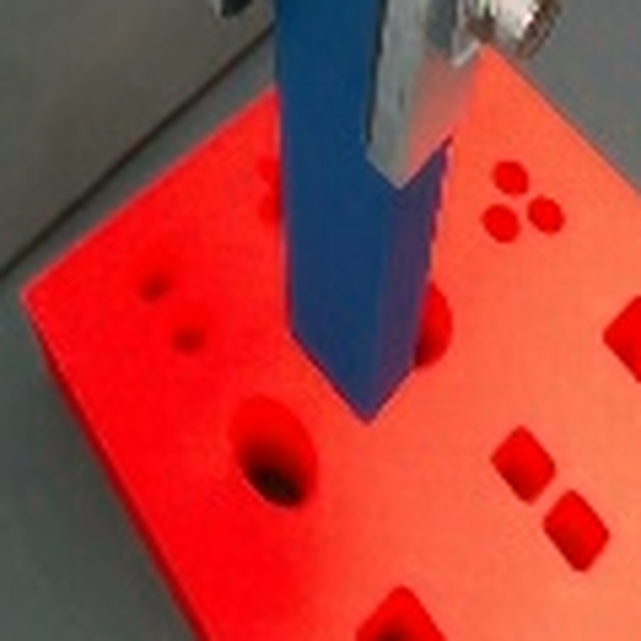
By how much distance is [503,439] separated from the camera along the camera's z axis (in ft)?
1.076

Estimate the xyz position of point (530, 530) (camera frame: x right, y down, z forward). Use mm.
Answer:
(75, 56, 314)

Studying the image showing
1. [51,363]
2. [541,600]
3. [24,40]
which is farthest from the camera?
[24,40]

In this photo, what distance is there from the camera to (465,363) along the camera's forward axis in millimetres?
340

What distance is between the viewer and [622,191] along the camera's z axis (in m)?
0.376

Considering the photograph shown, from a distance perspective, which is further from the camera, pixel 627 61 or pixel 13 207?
pixel 627 61

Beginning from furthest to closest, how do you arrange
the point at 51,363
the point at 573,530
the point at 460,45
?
1. the point at 51,363
2. the point at 573,530
3. the point at 460,45

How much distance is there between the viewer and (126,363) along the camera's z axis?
0.334 metres

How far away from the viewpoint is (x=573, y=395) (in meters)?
0.336

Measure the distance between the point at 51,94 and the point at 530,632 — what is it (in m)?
0.280

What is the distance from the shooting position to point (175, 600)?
34.8 centimetres

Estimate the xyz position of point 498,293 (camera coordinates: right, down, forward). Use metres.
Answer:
(0.073, -0.009, 0.353)

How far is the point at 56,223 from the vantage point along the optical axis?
0.416m

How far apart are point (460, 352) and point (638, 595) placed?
0.090m

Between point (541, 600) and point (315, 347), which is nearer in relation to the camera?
point (315, 347)

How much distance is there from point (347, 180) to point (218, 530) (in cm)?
15.6

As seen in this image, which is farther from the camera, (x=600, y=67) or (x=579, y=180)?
(x=600, y=67)

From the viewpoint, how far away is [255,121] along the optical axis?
38.5 cm

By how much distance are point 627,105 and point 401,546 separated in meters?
0.255

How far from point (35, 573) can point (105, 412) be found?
67 millimetres

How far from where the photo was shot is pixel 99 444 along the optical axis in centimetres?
32.7

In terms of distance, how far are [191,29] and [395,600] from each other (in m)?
0.250

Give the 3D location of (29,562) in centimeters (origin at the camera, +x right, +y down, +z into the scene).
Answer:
(-12.1, 7.5, 35.2)
